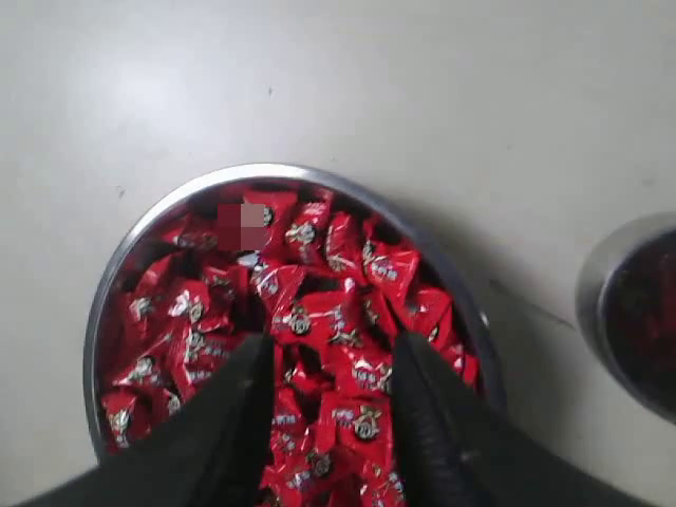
i need the depth for the bowl @ (x=252, y=170)
I need it in centimeters. Return JSON.

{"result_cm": 26.1}

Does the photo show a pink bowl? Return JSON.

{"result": false}

Of the two, the candies @ (x=316, y=306) and the surface at (x=453, y=388), which one is farther back? Return JSON.

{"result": "candies @ (x=316, y=306)"}

